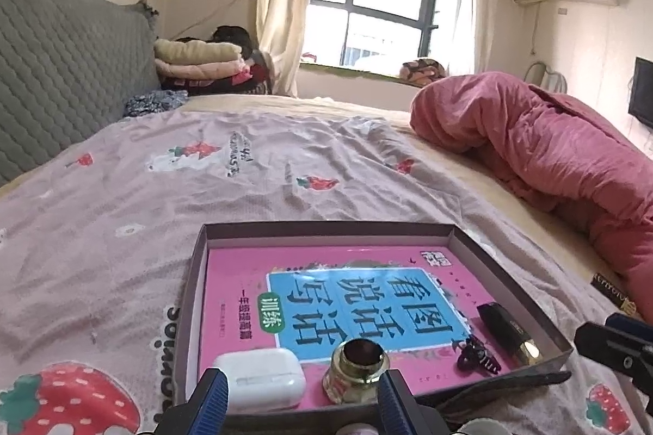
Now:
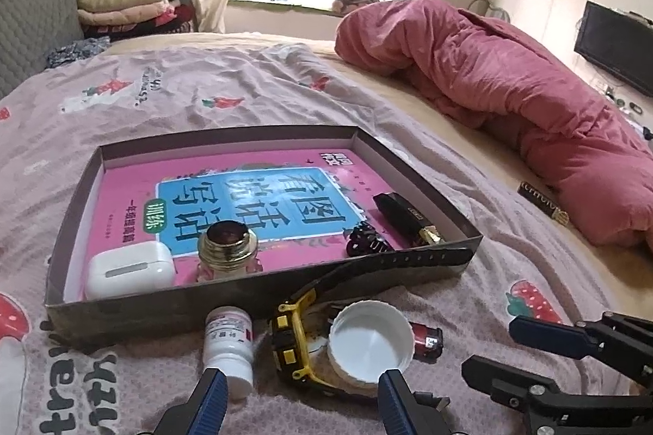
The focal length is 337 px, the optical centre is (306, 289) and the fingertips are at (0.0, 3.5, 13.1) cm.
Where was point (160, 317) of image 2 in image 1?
[290, 429]
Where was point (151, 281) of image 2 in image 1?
[284, 395]
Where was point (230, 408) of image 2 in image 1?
out of view
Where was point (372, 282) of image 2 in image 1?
[480, 397]
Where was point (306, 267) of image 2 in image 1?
[434, 392]
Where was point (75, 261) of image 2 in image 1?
[192, 354]
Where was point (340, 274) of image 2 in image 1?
[460, 397]
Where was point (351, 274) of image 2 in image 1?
[469, 395]
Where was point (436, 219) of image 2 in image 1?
[533, 332]
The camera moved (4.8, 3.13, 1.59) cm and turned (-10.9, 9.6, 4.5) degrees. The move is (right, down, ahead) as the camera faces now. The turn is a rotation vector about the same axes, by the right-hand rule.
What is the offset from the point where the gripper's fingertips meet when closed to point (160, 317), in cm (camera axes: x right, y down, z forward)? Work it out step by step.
In image 1: (290, 429)
Lens distortion: too large to triangulate
Estimated depth ≈ 17.3 cm
Right of the camera ≈ -8.0 cm
Down from the camera ≈ 1.6 cm
Offset = (right, down, depth) - fingertips = (-8.0, 1.6, 17.3) - (0.0, 3.5, 13.1) = (-8.0, -1.9, 4.2) cm
Is that point where the fingertips would close? no
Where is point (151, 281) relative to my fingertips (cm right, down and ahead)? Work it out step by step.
In image 1: (284, 395)
Lens distortion: too large to triangulate
Estimated depth ≈ 17.9 cm
Right of the camera ≈ -8.9 cm
Down from the camera ≈ -0.5 cm
Offset = (right, down, depth) - fingertips = (-8.9, -0.5, 17.9) - (0.0, 3.5, 13.1) = (-8.9, -4.0, 4.8) cm
Is that point where the fingertips would close? no
